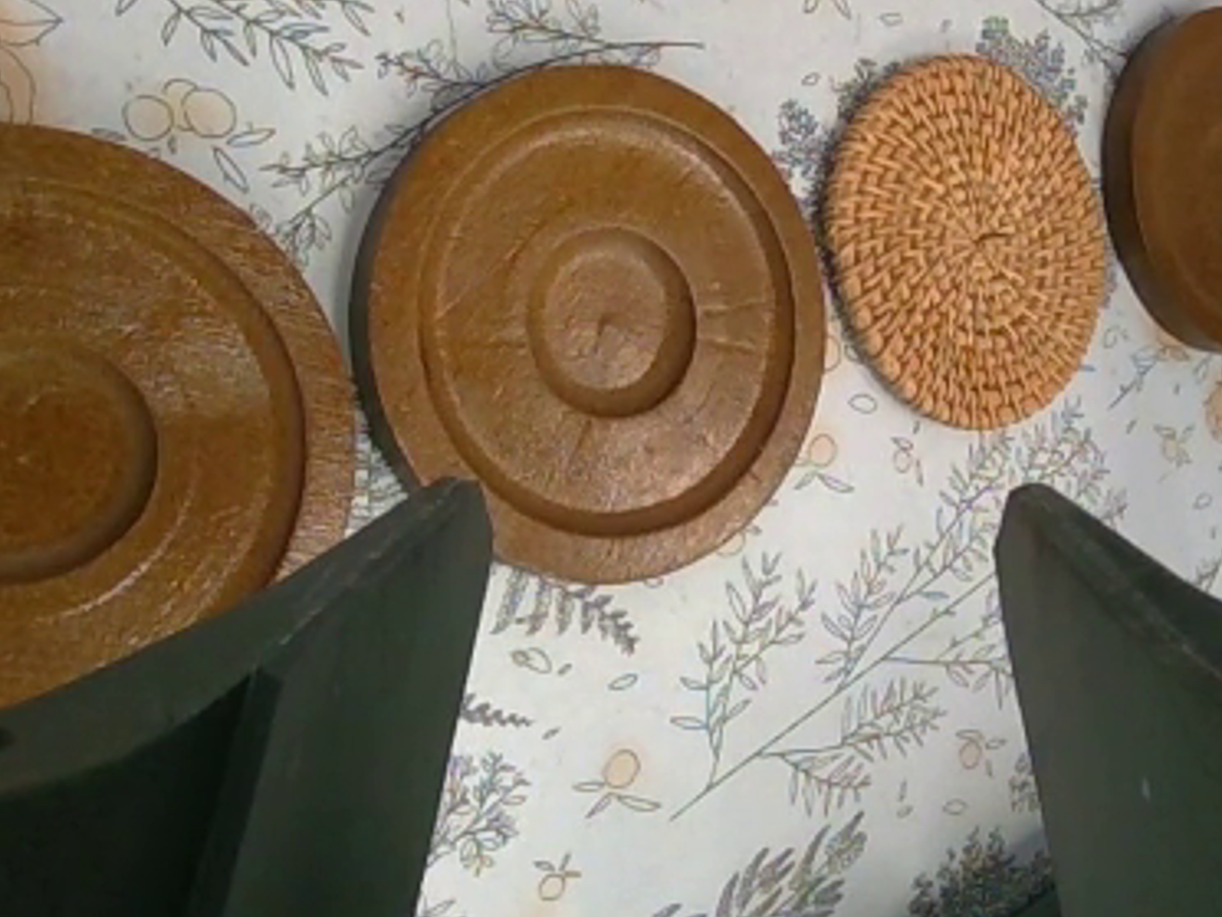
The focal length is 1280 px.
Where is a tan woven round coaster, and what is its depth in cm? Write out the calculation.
Pixel: (964, 198)
Opposite edges: (924, 65), (1012, 418)
Apparent span = √((1012 - 924)² + (418 - 65)²) = 364 px
Actual span ≈ 9.6 cm
Depth = focal length · actual span / apparent span = 1280 · 9.6 / 364 = 33.8 cm
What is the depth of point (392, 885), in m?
0.114
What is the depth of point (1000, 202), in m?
0.344
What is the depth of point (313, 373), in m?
0.232
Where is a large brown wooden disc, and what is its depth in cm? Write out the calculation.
Pixel: (589, 327)
Opposite edges: (415, 154), (777, 484)
Apparent span = √((777 - 415)² + (484 - 154)²) = 490 px
Actual span ≈ 10.7 cm
Depth = focal length · actual span / apparent span = 1280 · 10.7 / 490 = 28.0 cm
